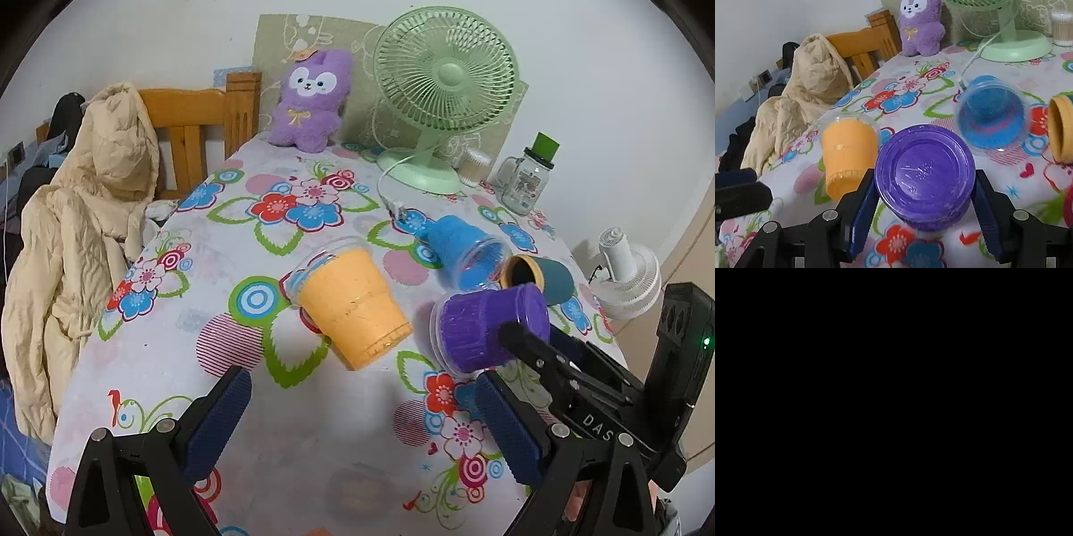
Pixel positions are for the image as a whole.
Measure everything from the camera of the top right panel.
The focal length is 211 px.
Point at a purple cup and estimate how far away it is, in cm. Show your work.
Location: (925, 176)
Edge pixels: (875, 167), (973, 187)
Size in the image = sqrt((973 - 875)**2 + (187 - 167)**2) = 100 px
True size ~ 5.2 cm
Depth = focal length * true size / size in the image = 211 * 5.2 / 100 = 11.0 cm
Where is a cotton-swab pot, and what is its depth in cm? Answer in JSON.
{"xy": [1062, 27], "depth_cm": 35.4}
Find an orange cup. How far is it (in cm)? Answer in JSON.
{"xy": [847, 152], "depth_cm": 19.4}
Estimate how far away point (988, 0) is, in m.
0.312
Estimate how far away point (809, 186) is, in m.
0.252
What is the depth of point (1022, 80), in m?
0.312
